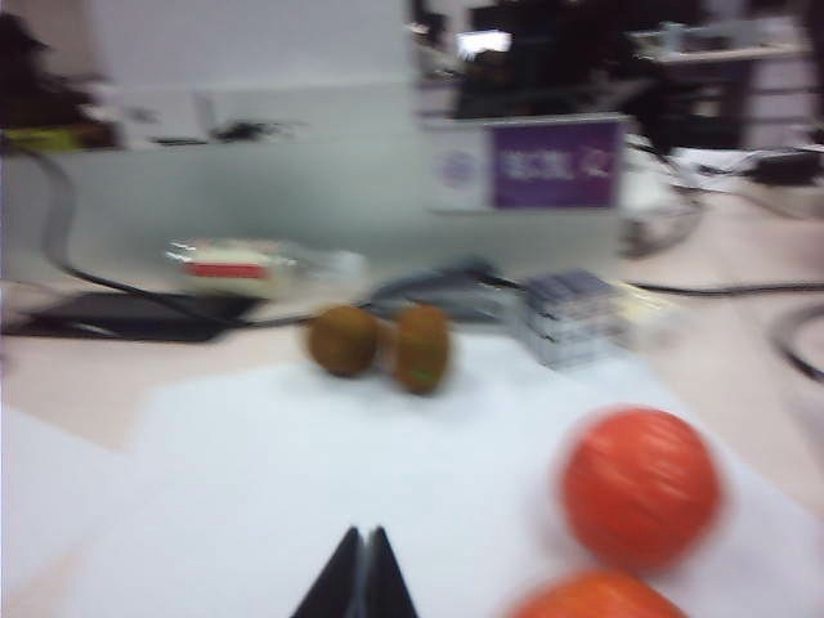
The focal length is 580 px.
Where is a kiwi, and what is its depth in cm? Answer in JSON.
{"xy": [341, 340], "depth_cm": 45.9}
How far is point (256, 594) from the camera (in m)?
0.29
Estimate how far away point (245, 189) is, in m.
0.65
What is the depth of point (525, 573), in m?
0.29
